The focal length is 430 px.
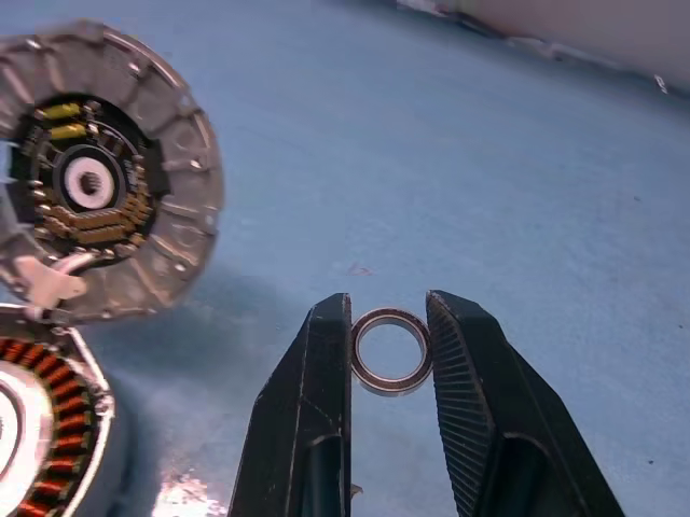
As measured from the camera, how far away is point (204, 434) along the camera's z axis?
17.2 centimetres

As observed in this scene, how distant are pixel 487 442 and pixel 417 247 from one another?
0.667 feet

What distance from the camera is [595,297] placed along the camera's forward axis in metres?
0.255

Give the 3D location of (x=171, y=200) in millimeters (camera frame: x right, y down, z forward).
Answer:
(-55, -19, 139)

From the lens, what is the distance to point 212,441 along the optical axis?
171mm

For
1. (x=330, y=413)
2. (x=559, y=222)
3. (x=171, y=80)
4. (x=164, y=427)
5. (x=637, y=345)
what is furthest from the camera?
(x=559, y=222)

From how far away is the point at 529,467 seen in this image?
62 millimetres

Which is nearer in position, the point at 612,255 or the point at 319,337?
the point at 319,337

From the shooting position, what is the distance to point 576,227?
0.298 m

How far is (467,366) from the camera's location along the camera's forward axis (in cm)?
7.4

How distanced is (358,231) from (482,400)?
0.199m

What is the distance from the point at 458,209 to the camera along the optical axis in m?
0.289

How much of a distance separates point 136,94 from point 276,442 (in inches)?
4.54

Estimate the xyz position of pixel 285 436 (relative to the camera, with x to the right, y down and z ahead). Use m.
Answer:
(-0.008, 0.026, 0.062)

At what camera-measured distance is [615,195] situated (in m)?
0.329

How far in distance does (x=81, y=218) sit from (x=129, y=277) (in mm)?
26

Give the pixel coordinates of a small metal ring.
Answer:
[371, 377]

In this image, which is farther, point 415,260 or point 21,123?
point 415,260
